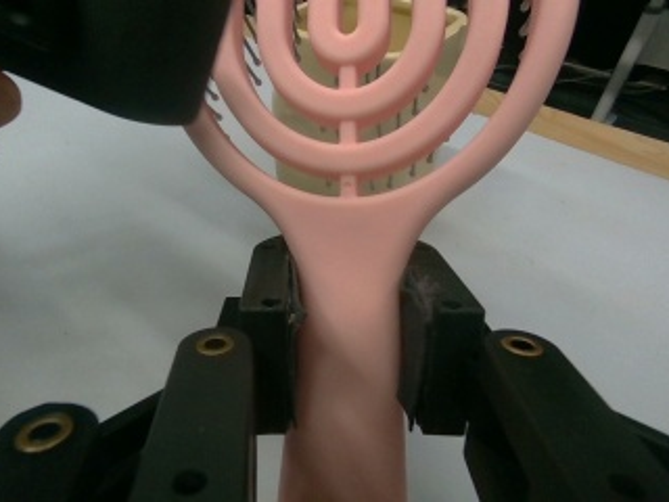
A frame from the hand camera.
Find the depth of the brush handle at pixel 343,283. It's 7.4 centimetres away.
closer one? the spot at 653,229 / the spot at 573,354 The spot at 573,354 is closer.
how far away is the spot at 440,222 from the camera in this shot It's roughly 29.2 centimetres from the lens.
Estimate the real-world distance between the spot at 55,300 and the brush handle at pixel 343,283. Close to 22.1 centimetres.
Give me the direct distance from the spot at 596,226 to the spot at 536,197. I get 4.0 centimetres.
